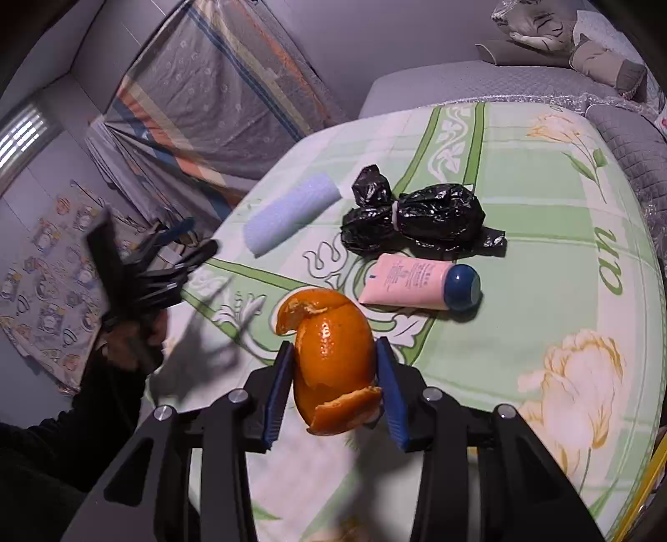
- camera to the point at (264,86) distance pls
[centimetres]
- 104.6 cm
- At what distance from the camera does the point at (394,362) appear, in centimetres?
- 9.7 cm
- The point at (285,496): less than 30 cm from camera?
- yes
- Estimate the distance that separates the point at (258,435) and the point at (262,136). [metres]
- 1.609 m
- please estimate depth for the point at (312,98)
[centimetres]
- 111.1 cm
